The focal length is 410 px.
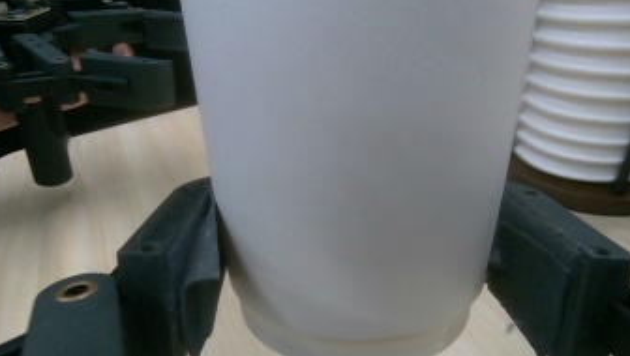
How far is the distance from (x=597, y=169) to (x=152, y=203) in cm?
27.3

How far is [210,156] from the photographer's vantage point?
75mm

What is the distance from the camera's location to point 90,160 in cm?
34.7

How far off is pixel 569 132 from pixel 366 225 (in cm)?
21.0

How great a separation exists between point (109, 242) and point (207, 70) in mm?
217

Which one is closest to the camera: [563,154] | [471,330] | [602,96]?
[471,330]

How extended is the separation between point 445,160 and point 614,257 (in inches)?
1.21

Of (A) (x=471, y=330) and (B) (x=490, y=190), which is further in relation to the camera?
(A) (x=471, y=330)

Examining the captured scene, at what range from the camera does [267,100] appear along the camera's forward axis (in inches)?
2.33

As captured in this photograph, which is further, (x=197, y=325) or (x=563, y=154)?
(x=563, y=154)

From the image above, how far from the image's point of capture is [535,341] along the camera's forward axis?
0.076 meters

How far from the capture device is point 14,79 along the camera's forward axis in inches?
6.84

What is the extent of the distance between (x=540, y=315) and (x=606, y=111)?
184mm

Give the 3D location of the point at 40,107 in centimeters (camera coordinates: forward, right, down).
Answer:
(25.0, -17.0, -4.3)

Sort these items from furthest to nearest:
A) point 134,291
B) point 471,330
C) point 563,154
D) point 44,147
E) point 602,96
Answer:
point 44,147 > point 563,154 > point 602,96 > point 471,330 > point 134,291

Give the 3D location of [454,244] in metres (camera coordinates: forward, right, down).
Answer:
(0.071, 0.024, 0.012)

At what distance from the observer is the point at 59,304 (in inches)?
2.25

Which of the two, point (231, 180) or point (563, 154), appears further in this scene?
point (563, 154)

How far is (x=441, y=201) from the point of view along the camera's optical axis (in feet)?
0.214

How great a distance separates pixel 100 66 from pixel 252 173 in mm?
156

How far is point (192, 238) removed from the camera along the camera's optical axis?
0.240ft

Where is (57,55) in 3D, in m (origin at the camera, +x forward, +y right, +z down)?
(0.185, -0.118, -0.056)

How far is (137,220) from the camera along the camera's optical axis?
263 millimetres
